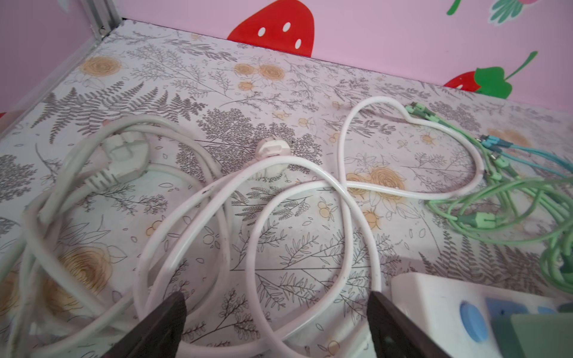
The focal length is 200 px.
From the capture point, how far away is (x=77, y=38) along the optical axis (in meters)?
0.264

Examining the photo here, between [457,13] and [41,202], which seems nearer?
[41,202]

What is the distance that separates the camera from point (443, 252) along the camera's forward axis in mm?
181

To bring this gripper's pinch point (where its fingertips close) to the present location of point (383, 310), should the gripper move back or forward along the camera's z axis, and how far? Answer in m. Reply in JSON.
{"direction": "back", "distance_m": 0.018}

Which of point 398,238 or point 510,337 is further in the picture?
point 398,238

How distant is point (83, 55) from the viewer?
0.247 metres

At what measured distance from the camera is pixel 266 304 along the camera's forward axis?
138 millimetres

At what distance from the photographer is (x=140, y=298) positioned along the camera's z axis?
0.114 metres

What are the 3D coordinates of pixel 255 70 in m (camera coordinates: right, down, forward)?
(-0.034, -0.153, 0.284)

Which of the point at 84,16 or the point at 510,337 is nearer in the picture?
the point at 510,337

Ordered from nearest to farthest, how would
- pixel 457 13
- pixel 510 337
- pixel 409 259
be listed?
1. pixel 510 337
2. pixel 409 259
3. pixel 457 13

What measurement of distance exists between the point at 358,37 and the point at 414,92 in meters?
0.124

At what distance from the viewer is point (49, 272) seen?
11.3 cm

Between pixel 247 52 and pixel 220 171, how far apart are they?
225mm

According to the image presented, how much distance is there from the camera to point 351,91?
0.960 feet

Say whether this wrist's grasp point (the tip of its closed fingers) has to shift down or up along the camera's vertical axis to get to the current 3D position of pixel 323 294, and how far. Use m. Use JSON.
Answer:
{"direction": "down", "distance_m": 0.024}

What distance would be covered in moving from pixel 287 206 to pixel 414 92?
11.75 inches

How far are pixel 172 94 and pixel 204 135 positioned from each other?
0.245 feet

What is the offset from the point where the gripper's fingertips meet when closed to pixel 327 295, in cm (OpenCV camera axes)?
(3.4, 2.3, 4.7)

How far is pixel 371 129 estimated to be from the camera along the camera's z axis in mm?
256

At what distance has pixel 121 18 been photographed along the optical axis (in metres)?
0.309

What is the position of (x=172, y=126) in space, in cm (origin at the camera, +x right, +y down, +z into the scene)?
(-9.7, -5.0, 18.2)

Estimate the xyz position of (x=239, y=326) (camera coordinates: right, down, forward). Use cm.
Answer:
(-2.6, 8.5, 12.9)

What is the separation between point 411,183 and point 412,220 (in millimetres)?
45

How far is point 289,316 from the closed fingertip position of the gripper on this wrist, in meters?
0.053

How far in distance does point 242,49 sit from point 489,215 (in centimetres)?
36.1

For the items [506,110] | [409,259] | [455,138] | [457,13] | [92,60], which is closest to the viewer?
[409,259]
